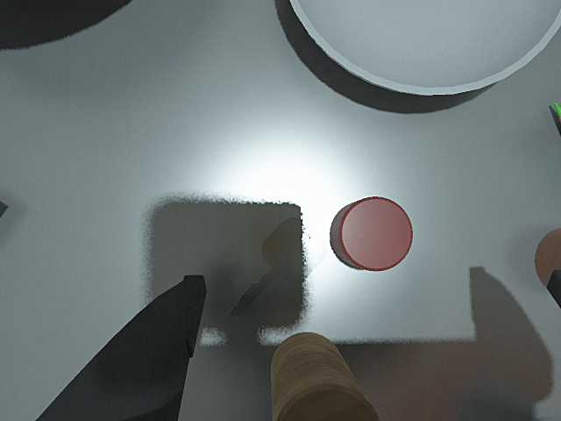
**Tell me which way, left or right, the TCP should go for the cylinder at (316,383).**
left

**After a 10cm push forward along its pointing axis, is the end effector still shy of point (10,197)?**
No.

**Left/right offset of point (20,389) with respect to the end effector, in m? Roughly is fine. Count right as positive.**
-0.15

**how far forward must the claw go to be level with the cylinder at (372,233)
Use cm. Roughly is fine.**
4

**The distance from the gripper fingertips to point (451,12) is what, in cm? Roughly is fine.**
14

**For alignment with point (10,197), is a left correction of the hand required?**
Yes.

